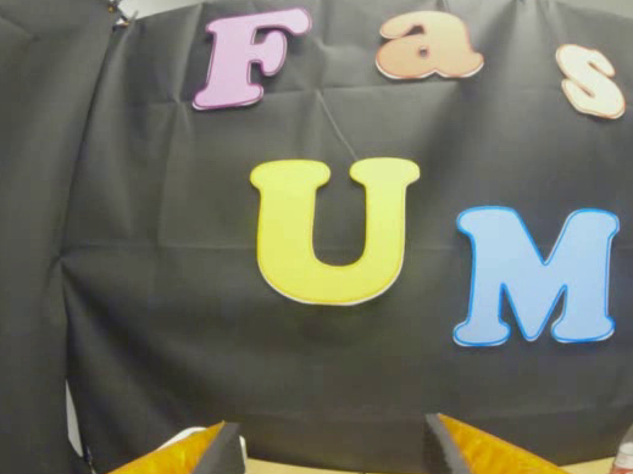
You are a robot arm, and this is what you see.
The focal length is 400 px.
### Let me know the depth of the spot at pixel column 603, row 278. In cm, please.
roughly 70.3 cm

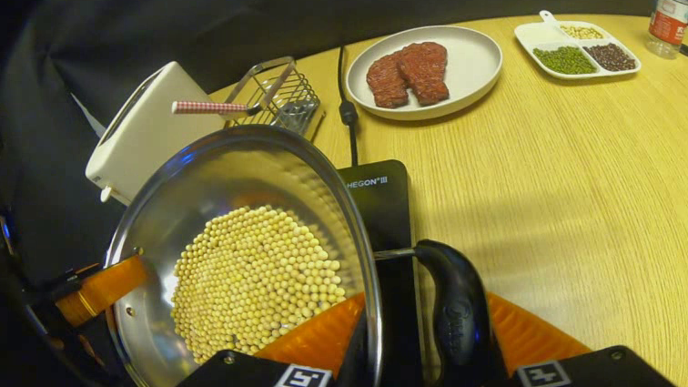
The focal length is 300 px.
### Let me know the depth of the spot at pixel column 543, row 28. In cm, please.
roughly 29.0 cm

